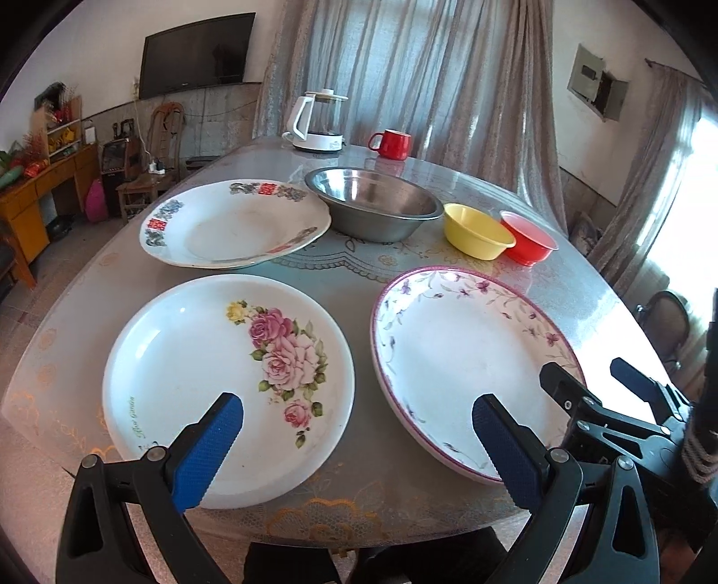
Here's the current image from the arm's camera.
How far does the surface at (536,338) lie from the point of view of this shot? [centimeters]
The depth of the surface at (536,338) is 23.4 centimeters.
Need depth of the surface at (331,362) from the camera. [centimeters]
In camera coordinates, the surface at (331,362) has a depth of 16.0 centimeters.
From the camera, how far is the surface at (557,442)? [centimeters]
From where the picture was taken, the surface at (557,442) is about 15.8 centimeters away.
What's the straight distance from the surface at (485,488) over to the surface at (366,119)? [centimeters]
Measured in 3D, the distance from the surface at (485,488) to the surface at (366,119) is 199.3 centimeters.
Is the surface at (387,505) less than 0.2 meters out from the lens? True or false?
true
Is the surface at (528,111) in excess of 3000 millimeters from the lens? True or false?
false
